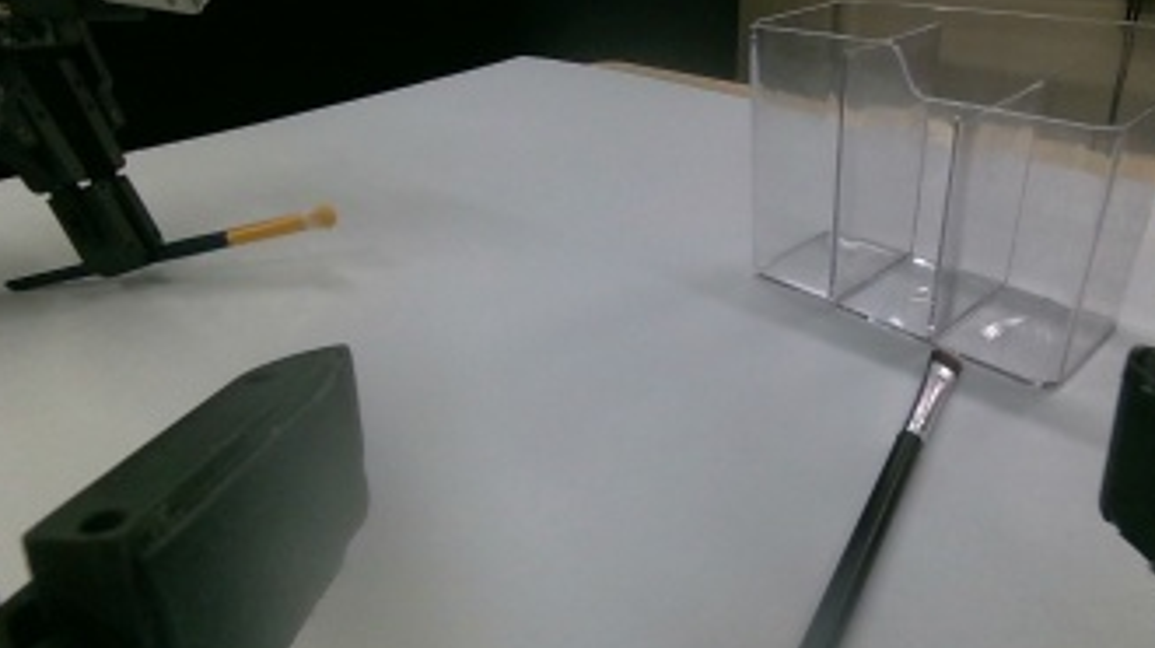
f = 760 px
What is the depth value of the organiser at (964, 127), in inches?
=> 8.7 inches, roughly.
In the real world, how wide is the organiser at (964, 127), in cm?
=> 13.1 centimeters
